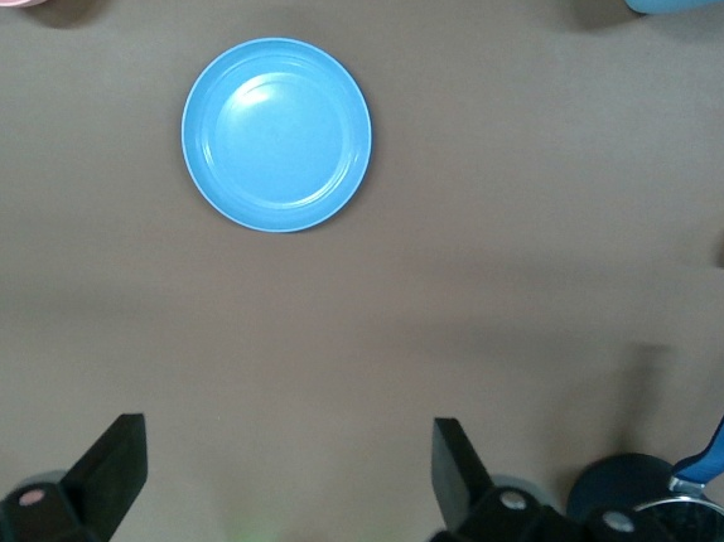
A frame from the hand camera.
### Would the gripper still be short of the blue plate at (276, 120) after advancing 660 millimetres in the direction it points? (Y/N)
N.

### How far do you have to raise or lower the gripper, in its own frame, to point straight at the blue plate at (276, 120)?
Up 157 millimetres.

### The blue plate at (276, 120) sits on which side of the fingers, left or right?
left

